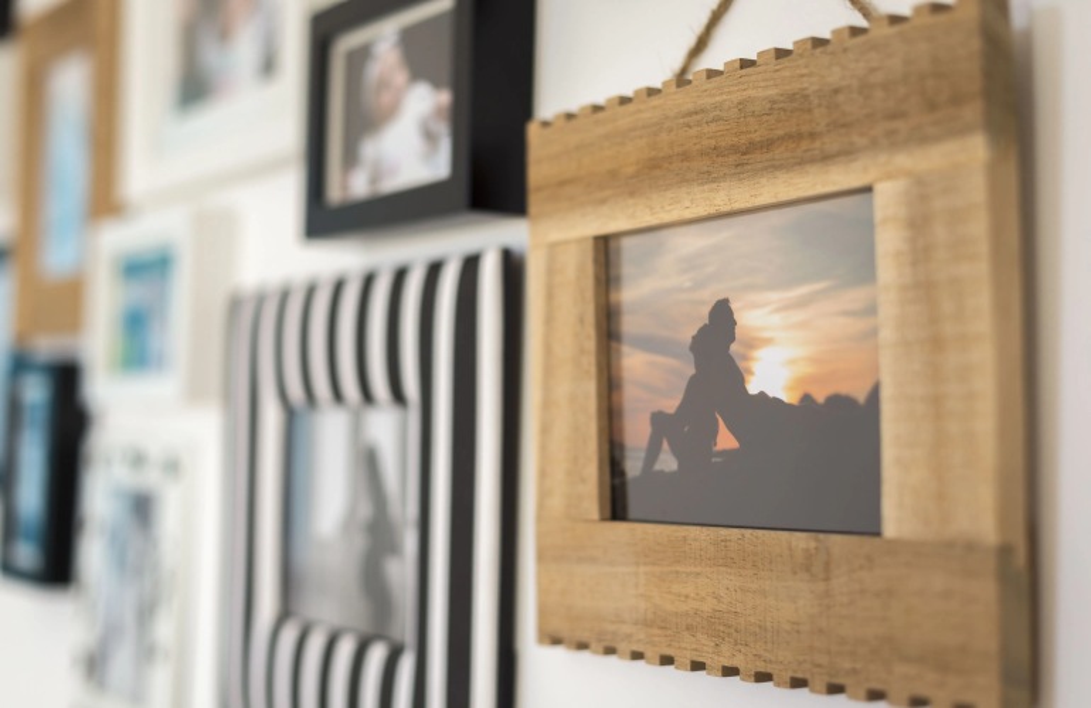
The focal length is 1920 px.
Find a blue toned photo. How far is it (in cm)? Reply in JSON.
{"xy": [67, 166], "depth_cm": 125.3}
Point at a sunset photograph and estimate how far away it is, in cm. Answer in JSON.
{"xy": [761, 351], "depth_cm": 68.5}
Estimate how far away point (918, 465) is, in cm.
62.8
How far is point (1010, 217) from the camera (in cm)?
62.1
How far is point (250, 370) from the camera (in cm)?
96.5
